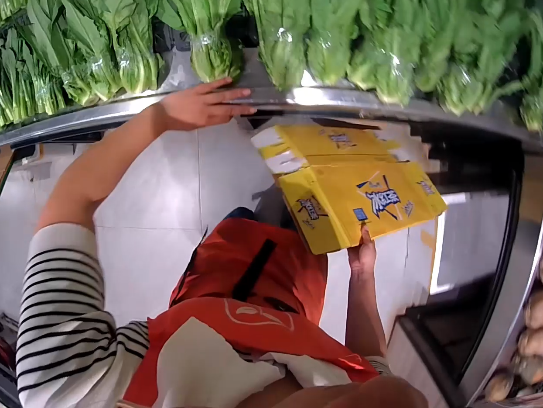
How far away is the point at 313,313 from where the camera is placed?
610mm

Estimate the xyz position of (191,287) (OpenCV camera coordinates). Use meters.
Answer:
(-0.178, 0.188, 0.559)

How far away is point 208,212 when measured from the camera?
4.274 ft

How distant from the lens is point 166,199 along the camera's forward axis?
126.9 cm

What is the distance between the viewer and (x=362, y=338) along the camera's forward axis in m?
0.443

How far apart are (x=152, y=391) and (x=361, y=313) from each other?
1.406ft

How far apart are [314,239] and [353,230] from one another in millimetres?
105

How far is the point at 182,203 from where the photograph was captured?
1276 mm

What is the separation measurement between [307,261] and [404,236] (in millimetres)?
888

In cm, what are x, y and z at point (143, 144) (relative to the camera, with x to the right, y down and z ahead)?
(-18.8, -9.0, 35.8)

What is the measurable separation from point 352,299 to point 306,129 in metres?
0.556

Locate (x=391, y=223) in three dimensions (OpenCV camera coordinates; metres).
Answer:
(0.330, 0.050, 0.679)

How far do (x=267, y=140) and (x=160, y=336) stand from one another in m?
0.649

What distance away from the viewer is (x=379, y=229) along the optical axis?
64.1cm

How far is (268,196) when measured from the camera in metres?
1.267

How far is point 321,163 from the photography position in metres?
0.724

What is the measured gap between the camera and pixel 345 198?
0.673m
